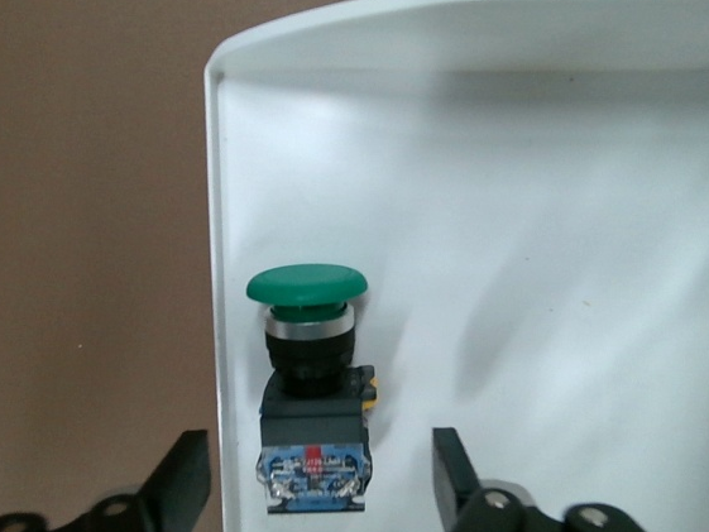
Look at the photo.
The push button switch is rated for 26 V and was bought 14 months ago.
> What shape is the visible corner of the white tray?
Rounded
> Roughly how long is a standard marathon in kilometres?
A standard marathon is about 42.2 kilometres long.
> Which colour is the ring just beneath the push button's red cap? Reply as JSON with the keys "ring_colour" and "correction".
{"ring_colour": "silver", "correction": "The cap is green, not red."}
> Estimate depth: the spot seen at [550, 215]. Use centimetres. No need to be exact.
23
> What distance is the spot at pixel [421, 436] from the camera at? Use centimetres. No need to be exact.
24
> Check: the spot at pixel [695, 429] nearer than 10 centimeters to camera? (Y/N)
N
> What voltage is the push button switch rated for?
26 V
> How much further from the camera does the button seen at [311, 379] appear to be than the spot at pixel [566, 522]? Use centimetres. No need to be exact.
11
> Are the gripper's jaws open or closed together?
The gripper's jaws are open.
